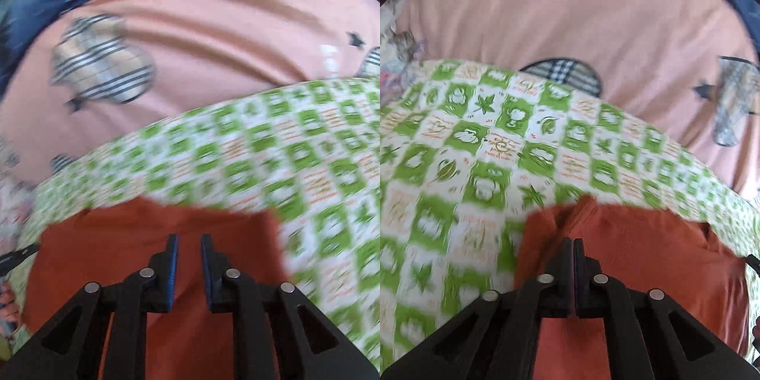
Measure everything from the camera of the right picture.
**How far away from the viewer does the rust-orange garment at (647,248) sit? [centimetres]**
About 16.3 cm from the camera.

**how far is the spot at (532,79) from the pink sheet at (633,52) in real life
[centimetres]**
I get 14.1 cm.

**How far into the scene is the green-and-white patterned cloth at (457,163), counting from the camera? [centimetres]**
14.3 cm or so.

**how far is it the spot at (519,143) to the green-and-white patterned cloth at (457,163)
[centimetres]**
Straight line: 7.2 cm.

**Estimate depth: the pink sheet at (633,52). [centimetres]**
Depth: 18.0 cm.

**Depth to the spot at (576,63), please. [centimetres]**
Close to 20.4 cm.

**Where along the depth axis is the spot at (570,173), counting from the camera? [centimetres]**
Roughly 19.6 cm.

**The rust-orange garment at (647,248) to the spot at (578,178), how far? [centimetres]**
Roughly 10.5 cm.

